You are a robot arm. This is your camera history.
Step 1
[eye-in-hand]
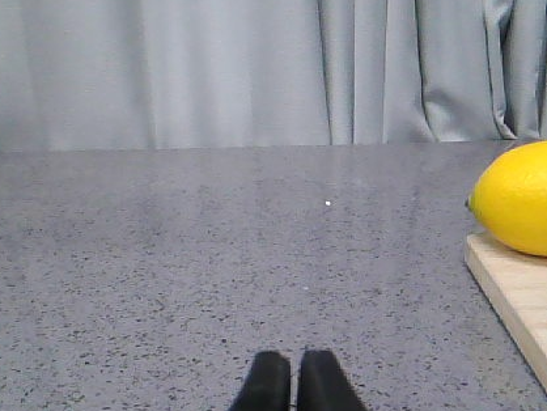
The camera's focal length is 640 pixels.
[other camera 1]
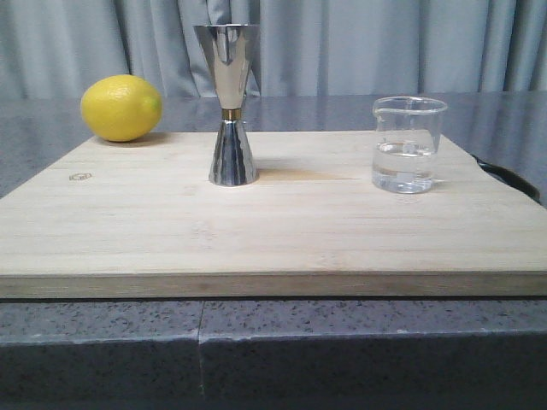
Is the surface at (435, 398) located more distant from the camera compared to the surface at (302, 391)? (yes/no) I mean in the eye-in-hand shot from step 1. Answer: Yes
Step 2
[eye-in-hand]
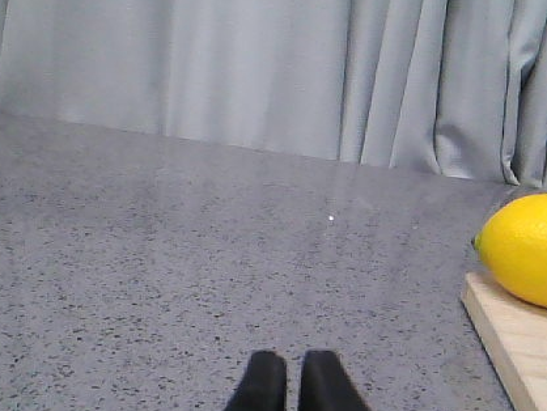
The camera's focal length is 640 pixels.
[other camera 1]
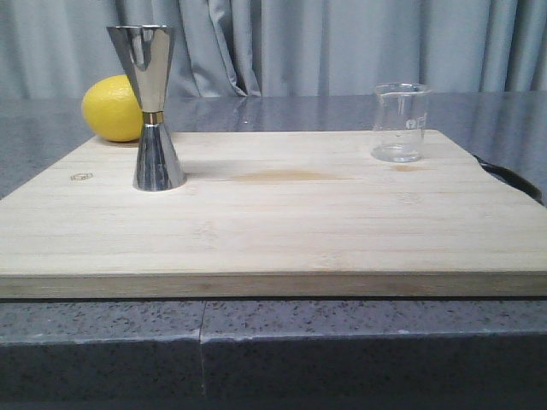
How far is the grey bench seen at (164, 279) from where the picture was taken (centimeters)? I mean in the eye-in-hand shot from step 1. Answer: 39.7 cm
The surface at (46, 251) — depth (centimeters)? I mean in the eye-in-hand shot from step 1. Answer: 44.3 cm
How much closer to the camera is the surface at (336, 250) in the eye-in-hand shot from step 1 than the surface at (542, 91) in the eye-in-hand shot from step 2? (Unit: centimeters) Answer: 24.3 cm
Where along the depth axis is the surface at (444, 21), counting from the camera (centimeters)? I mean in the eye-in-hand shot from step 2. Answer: 66.7 cm
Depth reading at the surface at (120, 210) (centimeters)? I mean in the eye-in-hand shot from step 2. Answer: 47.7 cm
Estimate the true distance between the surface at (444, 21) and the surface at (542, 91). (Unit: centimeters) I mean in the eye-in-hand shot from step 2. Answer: 12.7 cm
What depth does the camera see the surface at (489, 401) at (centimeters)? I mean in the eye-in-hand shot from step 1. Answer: 27.1 cm
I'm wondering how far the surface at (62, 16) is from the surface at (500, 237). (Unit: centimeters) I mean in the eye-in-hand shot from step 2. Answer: 49.8 cm
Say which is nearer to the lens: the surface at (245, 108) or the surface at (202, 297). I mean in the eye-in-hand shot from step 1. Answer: The surface at (202, 297)
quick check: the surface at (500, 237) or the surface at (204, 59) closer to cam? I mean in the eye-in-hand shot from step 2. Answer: The surface at (500, 237)
